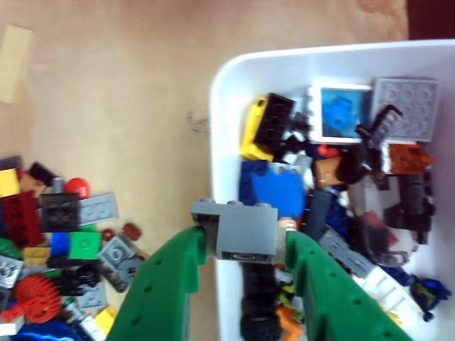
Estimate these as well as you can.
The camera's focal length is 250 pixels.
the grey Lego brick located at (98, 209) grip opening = 26 mm
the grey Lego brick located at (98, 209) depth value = 251 mm
